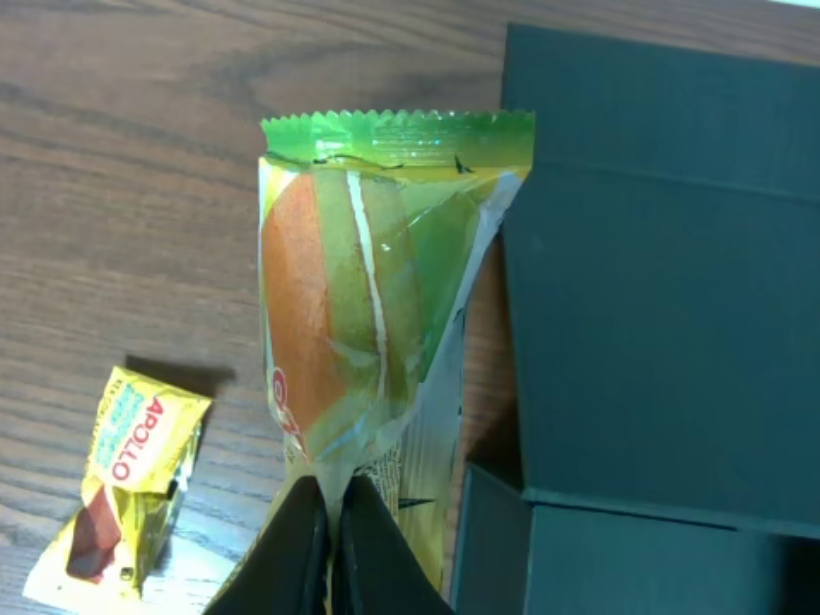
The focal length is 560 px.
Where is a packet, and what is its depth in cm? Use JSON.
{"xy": [93, 566], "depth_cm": 24.4}
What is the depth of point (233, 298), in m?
0.286
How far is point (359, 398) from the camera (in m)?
0.087
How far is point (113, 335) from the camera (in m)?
0.282
